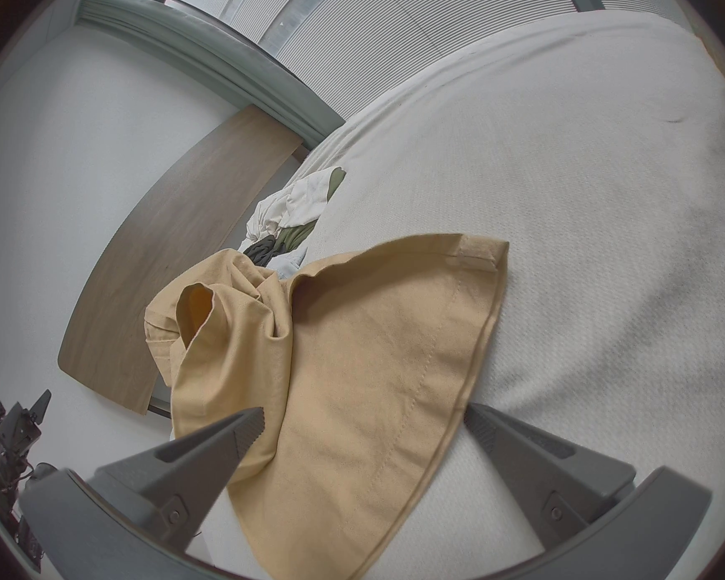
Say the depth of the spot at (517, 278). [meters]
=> 0.084 meters.
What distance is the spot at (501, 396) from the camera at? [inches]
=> 2.6 inches.
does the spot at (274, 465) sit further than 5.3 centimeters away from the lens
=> Yes.
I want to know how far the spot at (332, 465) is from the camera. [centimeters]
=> 9.5 centimeters.
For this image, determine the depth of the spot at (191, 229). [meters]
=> 0.691 meters.
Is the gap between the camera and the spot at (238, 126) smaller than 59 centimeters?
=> No.
